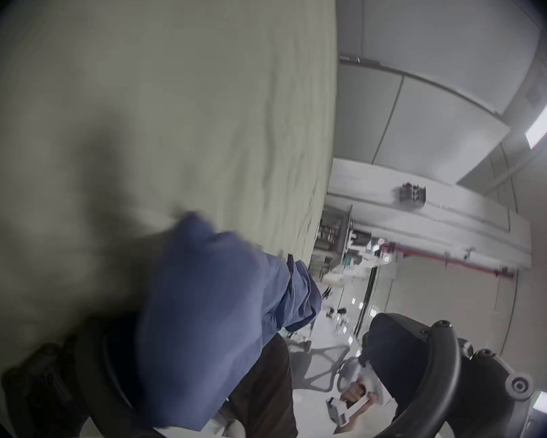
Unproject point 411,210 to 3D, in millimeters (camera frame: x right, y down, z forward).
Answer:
(1984, -129, 2305)

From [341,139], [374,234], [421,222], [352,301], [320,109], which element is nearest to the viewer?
[320,109]

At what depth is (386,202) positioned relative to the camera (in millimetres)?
2418

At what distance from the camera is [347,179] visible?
2.630m

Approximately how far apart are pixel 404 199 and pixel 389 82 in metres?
1.772

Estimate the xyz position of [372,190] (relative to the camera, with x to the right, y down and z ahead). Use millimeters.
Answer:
(1410, -417, 2507)

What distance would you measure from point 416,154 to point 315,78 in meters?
1.871

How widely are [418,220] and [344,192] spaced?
3.877 ft

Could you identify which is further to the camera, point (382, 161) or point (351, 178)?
point (351, 178)

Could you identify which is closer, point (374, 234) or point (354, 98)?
point (354, 98)

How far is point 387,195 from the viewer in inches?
96.00

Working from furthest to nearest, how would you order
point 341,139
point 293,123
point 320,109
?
point 341,139 > point 320,109 > point 293,123

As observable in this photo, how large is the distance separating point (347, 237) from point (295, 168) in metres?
2.006

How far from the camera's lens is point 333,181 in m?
2.665

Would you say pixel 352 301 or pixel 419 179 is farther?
pixel 352 301

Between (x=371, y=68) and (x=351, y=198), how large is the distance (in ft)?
6.025

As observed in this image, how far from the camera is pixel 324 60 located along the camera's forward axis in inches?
10.80

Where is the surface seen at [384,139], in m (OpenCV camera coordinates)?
(1.027, -0.743, 1.501)

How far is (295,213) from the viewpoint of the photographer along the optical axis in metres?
0.337

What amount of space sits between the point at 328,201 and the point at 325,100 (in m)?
2.323

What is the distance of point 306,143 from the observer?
28.7cm

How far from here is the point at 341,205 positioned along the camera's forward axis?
2.562 metres

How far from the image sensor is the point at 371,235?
266.1 centimetres
